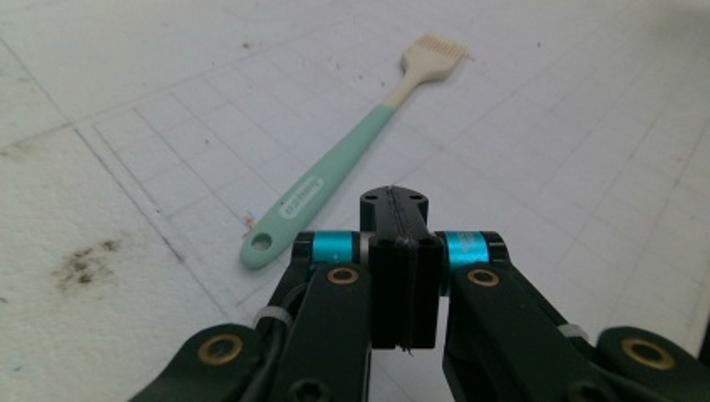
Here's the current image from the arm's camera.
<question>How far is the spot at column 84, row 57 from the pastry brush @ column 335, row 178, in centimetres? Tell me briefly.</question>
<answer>Around 16.6 cm, point to point.</answer>
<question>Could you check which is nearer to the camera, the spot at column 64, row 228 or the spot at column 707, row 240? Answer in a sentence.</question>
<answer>The spot at column 64, row 228 is closer.</answer>
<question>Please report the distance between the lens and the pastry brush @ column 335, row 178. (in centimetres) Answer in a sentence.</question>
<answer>The pastry brush @ column 335, row 178 sits about 16.2 cm away.</answer>
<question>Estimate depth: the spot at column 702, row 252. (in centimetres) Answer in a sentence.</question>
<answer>The camera is 15.8 cm from the spot at column 702, row 252.</answer>
